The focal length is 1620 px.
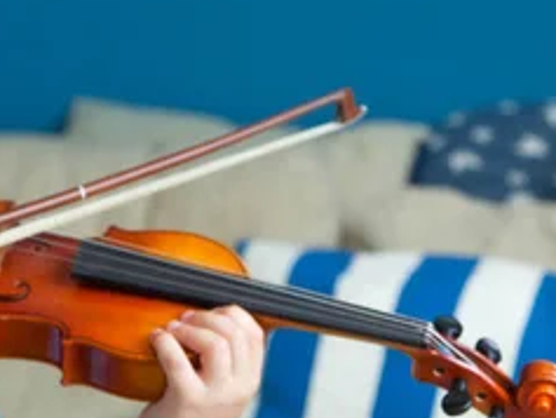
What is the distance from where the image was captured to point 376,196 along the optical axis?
2.13 metres

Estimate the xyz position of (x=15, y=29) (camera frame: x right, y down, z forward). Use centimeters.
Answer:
(-41, -28, 253)

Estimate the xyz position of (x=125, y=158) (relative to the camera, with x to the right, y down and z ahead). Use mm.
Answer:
(-198, -66, 2096)

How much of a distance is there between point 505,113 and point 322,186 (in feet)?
1.05

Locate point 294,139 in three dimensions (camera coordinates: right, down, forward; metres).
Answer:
(0.01, -0.05, 1.20)

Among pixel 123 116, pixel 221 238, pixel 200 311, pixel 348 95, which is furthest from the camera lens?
pixel 123 116

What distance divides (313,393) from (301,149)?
18.2 inches

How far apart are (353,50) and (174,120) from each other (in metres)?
0.29

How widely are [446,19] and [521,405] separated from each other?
4.66ft

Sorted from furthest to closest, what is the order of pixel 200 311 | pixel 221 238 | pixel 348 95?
pixel 221 238, pixel 348 95, pixel 200 311

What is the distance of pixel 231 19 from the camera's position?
7.96 feet

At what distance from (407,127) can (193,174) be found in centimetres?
117

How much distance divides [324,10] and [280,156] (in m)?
0.44

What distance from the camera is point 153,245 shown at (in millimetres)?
1138

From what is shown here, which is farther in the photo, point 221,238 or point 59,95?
point 59,95

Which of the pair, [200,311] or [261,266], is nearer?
[200,311]

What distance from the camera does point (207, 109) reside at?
2.47 metres

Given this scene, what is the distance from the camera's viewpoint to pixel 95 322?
3.43 feet

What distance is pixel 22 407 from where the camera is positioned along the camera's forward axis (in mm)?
1913

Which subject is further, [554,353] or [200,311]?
[554,353]

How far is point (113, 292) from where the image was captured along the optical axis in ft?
3.53

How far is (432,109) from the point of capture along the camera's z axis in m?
2.39

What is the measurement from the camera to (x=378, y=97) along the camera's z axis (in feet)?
7.88
